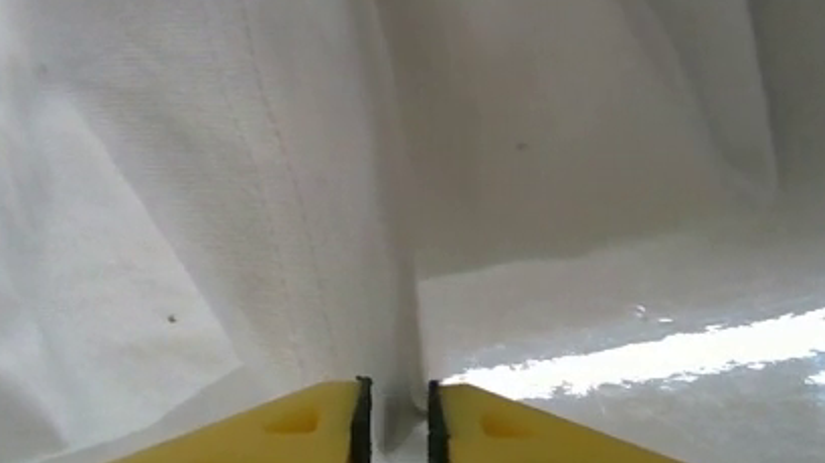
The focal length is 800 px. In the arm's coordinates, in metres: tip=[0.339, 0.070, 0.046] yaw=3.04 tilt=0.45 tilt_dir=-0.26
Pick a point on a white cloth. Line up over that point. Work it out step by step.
White cloth: pixel (154, 43)
Spot straight below the gripper: (495, 280)
Error right in the image ≈ -0.057 m
Error up in the image ≈ 0.031 m
Image right, in the arm's axes = (cos(yaw), sin(yaw)) = (cos(3.04), sin(3.04)) = (-0.995, 0.101)
Image up, in the arm's axes = (-sin(yaw), cos(yaw)) = (-0.101, -0.995)
Move = error right · image right + error up · image up = -0.057 · (-0.995, 0.101) + 0.031 · (-0.101, -0.995) = (0.054, -0.037) m
Goal = tip + move = (0.339, 0.070) + (0.054, -0.037) = (0.393, 0.033) m
Length of the move = √(0.054² + (-0.037)²) = 0.065 m
Already lined up (within 0.02 m)? 0.065 ≥ 0.02, so no
